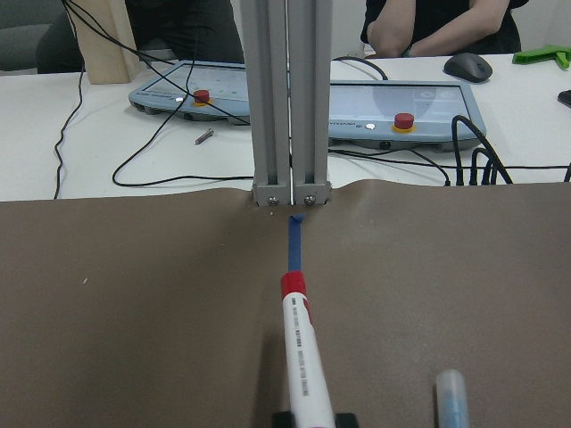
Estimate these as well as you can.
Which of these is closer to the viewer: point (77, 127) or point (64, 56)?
Point (77, 127).
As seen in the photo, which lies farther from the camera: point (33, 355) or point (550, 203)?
Point (550, 203).
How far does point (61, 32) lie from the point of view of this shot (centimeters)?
Roughly 105.4 cm.
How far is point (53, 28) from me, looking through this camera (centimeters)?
Roughly 107.2 cm.
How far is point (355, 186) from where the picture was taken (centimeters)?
Roughly 39.0 cm.
